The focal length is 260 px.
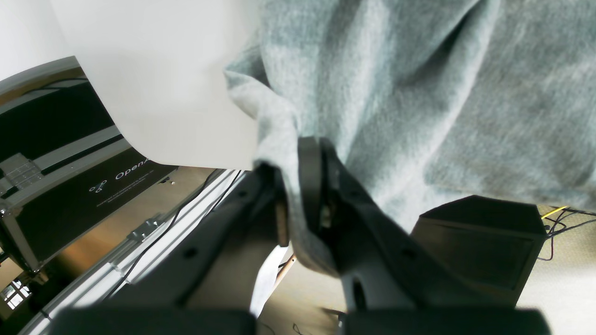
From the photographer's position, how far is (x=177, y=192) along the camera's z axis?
155.8 centimetres

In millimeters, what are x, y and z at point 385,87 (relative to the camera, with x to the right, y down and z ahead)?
(45, -41, 130)

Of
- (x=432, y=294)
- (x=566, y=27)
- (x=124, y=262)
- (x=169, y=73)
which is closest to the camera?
(x=432, y=294)

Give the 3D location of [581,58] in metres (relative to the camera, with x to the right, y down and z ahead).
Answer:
(0.123, -0.048, 0.106)

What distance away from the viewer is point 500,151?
126 mm

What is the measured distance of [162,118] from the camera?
0.857 ft

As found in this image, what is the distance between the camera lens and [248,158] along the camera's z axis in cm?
23.3

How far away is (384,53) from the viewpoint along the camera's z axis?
0.12 m

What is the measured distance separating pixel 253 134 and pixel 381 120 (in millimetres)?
114

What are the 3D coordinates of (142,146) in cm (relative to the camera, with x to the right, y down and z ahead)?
(-18.6, -2.5, 30.7)

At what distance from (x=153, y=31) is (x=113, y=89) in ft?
0.35

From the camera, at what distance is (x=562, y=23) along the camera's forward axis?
4.09 inches

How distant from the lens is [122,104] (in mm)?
281

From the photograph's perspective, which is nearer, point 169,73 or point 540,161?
point 540,161

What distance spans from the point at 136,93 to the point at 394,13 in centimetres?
25.1

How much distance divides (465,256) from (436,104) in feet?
1.72

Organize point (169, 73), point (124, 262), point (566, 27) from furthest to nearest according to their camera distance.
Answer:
point (124, 262) → point (169, 73) → point (566, 27)

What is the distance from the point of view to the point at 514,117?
0.12 m

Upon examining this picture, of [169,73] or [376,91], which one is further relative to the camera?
[169,73]

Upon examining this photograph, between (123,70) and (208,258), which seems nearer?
(208,258)

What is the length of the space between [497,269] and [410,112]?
1.808 feet

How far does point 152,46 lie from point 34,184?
786 mm

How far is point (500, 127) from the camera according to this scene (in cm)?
12.2
